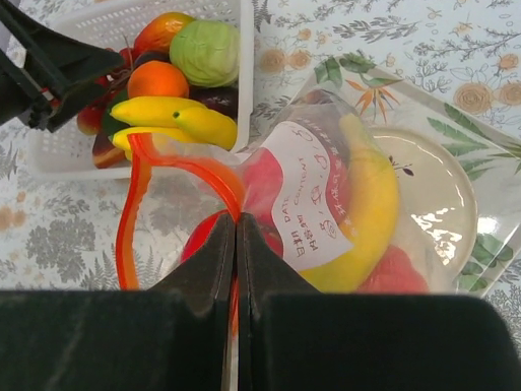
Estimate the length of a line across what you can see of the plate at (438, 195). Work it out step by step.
Actual span ≈ 15.7 cm
Edge pixels: (396, 127), (470, 251)
Span in the image = √((470 - 396)² + (251 - 127)²) = 144 px
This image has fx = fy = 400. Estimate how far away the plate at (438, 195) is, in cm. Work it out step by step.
Distance from the camera = focal length · actual span / span in the image = 400 · 15.7 / 144 = 43.6 cm
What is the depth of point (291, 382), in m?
0.030
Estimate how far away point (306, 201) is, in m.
0.194
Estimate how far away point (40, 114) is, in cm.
38.3
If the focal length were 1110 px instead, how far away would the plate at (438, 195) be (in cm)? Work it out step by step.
Distance from the camera = focal length · actual span / span in the image = 1110 · 15.7 / 144 = 121.0 cm
